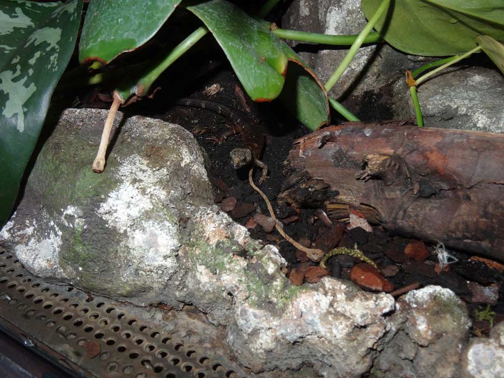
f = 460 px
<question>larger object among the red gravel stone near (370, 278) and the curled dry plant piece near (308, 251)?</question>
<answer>In real life, the curled dry plant piece.</answer>
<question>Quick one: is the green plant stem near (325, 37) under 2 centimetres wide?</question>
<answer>Yes</answer>
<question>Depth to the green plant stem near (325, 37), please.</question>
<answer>I'd estimate 39.0 centimetres.</answer>
